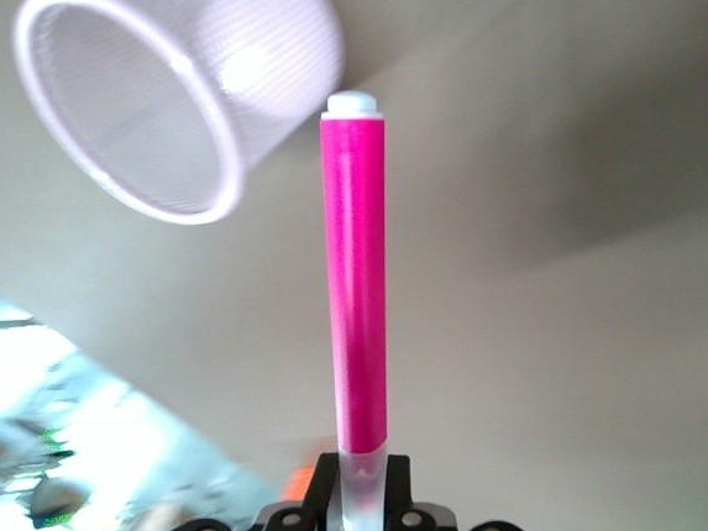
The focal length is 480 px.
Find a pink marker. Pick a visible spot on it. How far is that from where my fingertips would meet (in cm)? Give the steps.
Where the fingertips would meet: at (363, 482), depth: about 16.4 cm
Pink marker: at (352, 124), depth: about 10.6 cm
Ahead = object depth - fingertip depth = 10.6 - 16.4 = -5.8 cm
Right of the fingertips: about 0.1 cm
Down from the fingertips: about -10.2 cm
Total distance = sqrt(ahead^2 + right^2 + down^2) = sqrt((-5.8)^2 + 0.1^2 + (-10.2)^2) = 11.7 cm
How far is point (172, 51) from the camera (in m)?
0.147
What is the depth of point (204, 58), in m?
0.156
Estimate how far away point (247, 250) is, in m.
0.359
